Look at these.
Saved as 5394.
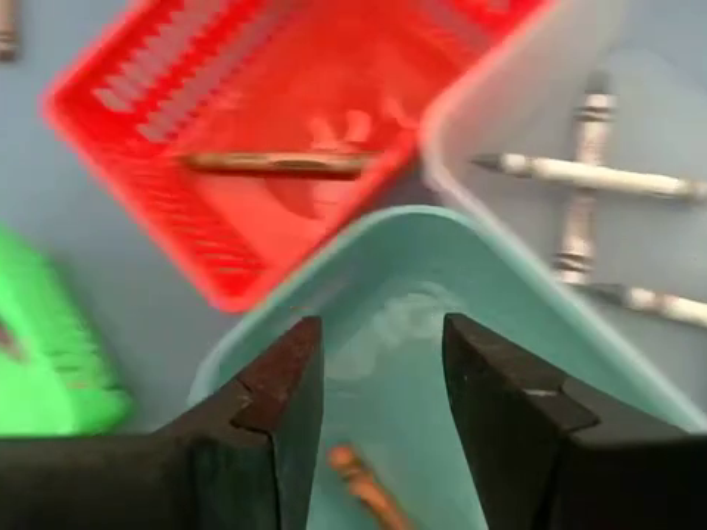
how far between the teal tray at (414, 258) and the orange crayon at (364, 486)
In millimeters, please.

86

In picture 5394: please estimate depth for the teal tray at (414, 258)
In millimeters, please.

175

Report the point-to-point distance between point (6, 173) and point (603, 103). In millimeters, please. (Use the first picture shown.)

274

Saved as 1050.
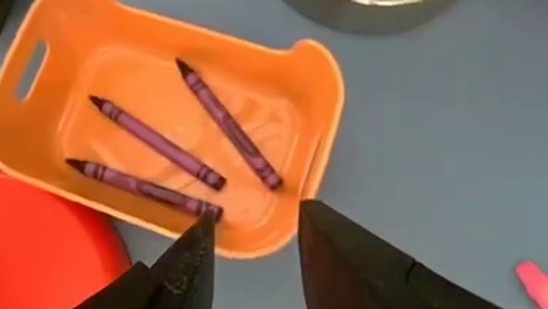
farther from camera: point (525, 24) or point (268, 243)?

point (525, 24)

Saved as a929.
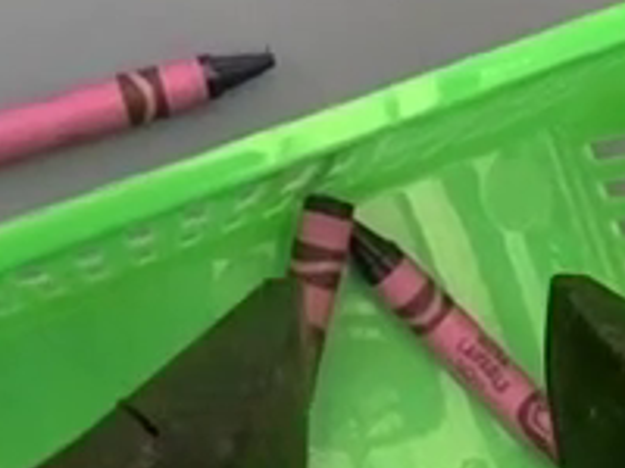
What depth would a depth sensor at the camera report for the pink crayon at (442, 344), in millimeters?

167

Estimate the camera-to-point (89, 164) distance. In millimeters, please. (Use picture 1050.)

252

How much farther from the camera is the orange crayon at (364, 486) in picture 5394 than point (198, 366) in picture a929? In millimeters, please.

95

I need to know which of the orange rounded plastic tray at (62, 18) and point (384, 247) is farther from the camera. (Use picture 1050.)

orange rounded plastic tray at (62, 18)

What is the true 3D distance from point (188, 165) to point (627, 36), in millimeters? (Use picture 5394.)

193

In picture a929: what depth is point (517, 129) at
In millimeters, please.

167

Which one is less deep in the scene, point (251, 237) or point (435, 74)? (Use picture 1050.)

point (251, 237)

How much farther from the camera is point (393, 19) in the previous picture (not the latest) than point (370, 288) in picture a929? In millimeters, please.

103

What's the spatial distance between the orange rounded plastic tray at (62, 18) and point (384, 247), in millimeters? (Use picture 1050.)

212

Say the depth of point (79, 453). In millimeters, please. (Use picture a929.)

69

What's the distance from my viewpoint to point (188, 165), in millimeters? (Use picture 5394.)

210

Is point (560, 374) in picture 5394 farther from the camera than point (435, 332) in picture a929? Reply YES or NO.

NO

